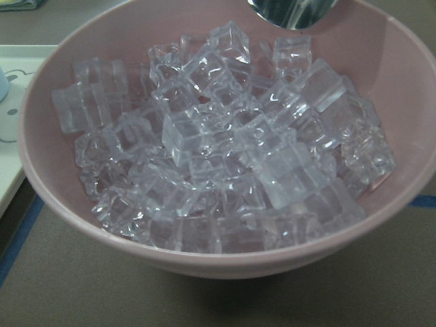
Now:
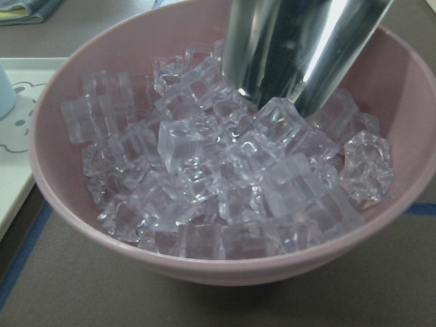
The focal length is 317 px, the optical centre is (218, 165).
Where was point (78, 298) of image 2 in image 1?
[72, 290]
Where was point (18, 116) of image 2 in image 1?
[11, 105]
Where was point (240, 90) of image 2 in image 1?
moved
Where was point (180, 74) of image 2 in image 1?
[178, 63]
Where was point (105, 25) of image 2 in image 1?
[100, 12]
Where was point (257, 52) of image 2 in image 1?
moved
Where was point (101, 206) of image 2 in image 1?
[94, 197]
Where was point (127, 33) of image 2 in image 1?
[121, 18]
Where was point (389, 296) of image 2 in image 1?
[387, 288]
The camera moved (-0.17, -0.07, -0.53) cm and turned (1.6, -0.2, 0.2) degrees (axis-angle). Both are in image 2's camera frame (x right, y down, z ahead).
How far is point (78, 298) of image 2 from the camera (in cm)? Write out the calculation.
Same point in image 1: (72, 290)
Lens distortion: small
Without the rotation = (72, 290) rotated by (-1.6, 0.2, -0.2) degrees = (72, 301)
Shift in x = 72 - 78 = -6 px, too small to triangulate
Estimated depth ≈ 19.6 cm
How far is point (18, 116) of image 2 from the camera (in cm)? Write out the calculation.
Same point in image 1: (11, 105)
Lens distortion: small
Without the rotation = (11, 105) rotated by (-1.6, 0.2, -0.2) degrees = (13, 115)
Shift in x = 13 - 18 = -5 px, too small to triangulate
Estimated depth ≈ 31.0 cm
